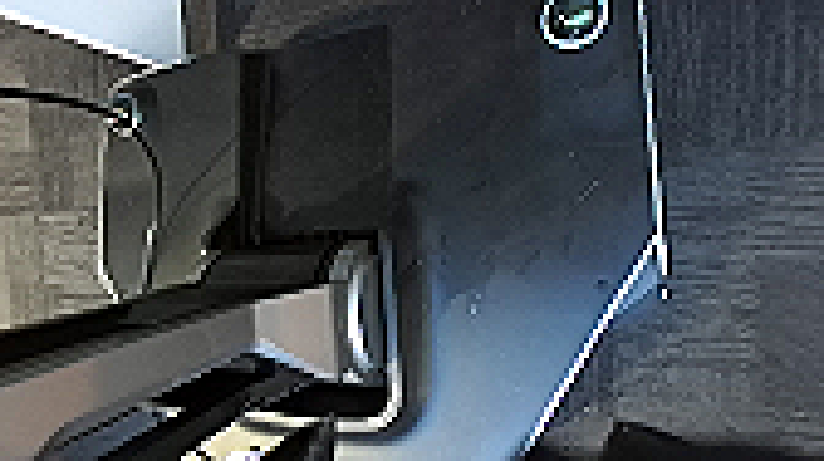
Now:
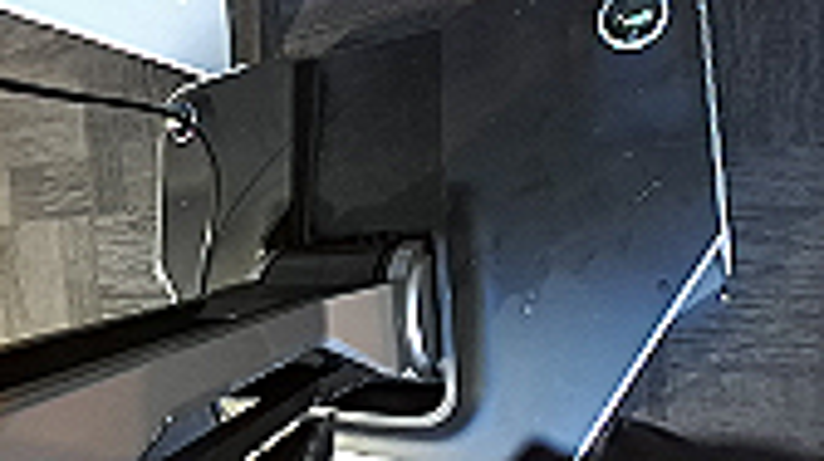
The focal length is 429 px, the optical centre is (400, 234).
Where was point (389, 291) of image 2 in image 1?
[327, 293]
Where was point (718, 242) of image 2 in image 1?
[654, 242]
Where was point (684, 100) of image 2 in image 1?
[623, 101]
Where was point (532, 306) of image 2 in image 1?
[477, 306]
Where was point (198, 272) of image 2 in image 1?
[142, 272]
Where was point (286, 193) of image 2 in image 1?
[233, 191]
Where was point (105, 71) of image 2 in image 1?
[51, 61]
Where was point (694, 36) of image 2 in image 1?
[632, 37]
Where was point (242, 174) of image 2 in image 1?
[187, 170]
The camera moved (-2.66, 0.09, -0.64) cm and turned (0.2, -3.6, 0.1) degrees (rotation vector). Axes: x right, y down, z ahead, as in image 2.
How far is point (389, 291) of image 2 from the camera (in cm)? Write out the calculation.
Match in image 1: (327, 293)
Lens distortion: small
With the camera's turn undone = (327, 293) rotated by (-0.2, 3.6, -0.1) degrees = (355, 294)
Disparity in x = 355 - 389 = -34 px
Pixels from centre = 355 - 400 = -45 px
Depth = (focal length * move right - pixels from centre * move ahead) / disparity = (429 * (-2.66) - (-45) * (-0.64)) / (-34) = (-1141.14 - 28.8) / (-34) = -1169.94 / (-34) = 34.4 cm
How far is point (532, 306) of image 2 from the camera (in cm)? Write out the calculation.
Match in image 1: (477, 306)
Lens distortion: small
With the camera's turn undone = (477, 306) rotated by (-0.2, 3.6, -0.1) degrees = (505, 308)
Disparity in x = 505 - 532 = -27 px
Pixels from centre = 505 - 400 = 105 px
Depth = (focal length * move right - pixels from centre * move ahead) / disparity = (429 * (-2.66) - 105 * (-0.64)) / (-27) = (-1141.14 - (-67.2)) / (-27) = -1073.94 / (-27) = 39.8 cm
